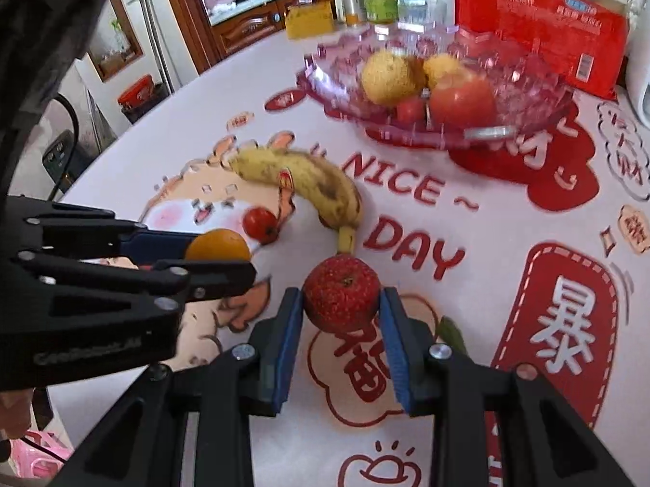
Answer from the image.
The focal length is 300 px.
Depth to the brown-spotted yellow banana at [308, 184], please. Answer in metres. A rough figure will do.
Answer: 0.21
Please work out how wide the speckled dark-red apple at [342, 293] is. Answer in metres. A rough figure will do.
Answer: 0.03
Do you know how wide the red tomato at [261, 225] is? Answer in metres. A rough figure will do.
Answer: 0.03
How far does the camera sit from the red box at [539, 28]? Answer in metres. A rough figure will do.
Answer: 0.27
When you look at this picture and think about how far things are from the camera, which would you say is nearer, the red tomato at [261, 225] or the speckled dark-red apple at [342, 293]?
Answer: speckled dark-red apple
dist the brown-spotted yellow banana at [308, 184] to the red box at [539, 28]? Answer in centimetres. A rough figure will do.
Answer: 39
